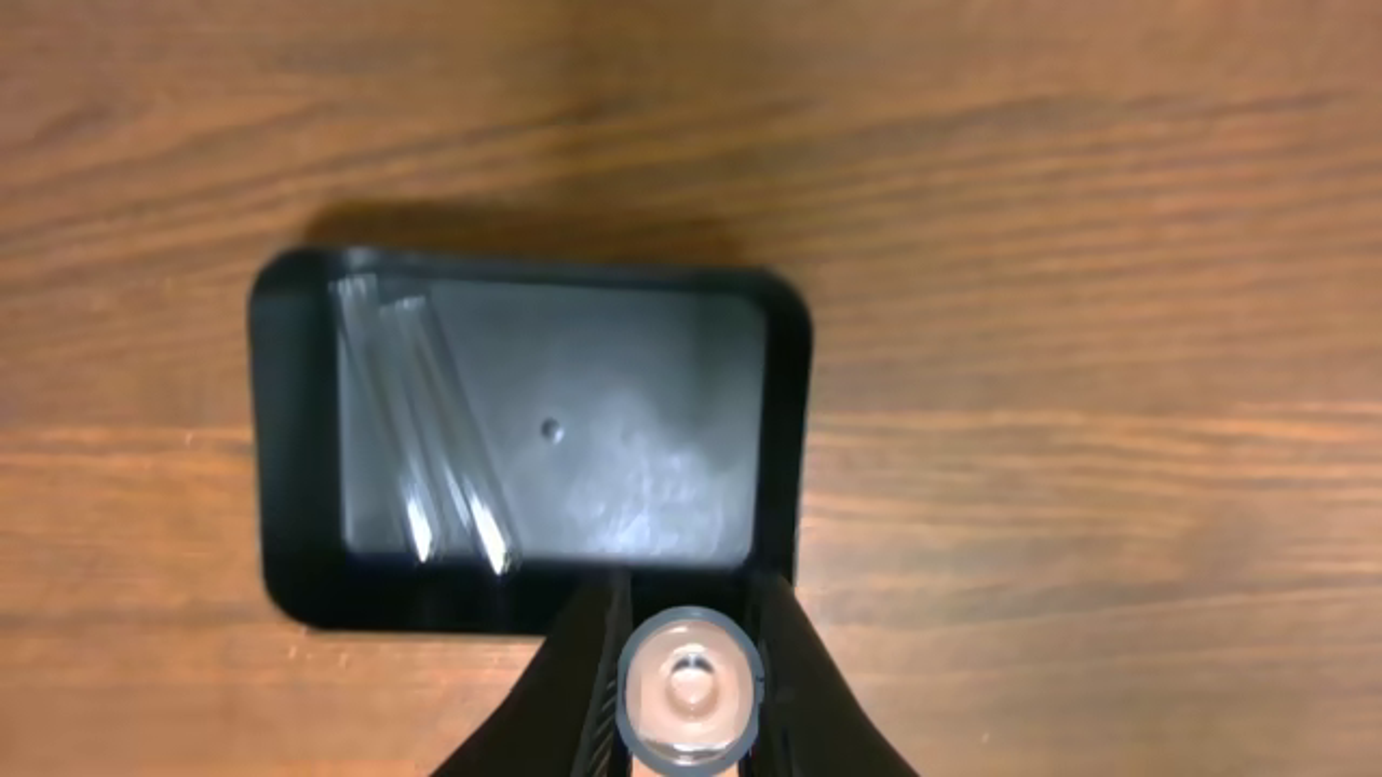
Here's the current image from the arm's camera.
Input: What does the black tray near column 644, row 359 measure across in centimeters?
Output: 18.6
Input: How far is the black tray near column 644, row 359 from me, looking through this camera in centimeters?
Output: 27.2
